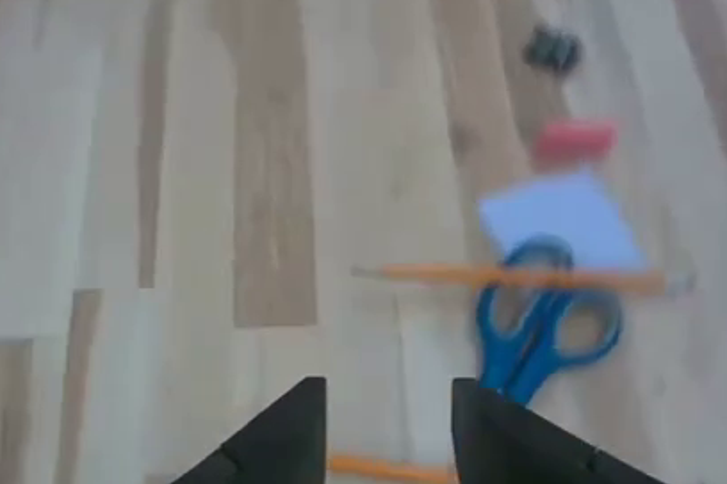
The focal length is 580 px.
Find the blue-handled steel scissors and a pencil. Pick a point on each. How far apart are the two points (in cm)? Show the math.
Blue-handled steel scissors: at (530, 354), depth ≈ 30.2 cm
Pencil: at (644, 283), depth ≈ 32.1 cm
Offset in the image plane ≈ 8.0 cm
Depth offset = 32.1 - 30.2 = 1.9 cm
Straight-line distance = √(offset in the image plane² + depth offset²) = √(8.0² + 1.9²) = 8.2 cm
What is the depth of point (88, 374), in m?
0.301
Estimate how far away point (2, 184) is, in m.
0.338
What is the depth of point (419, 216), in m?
0.342
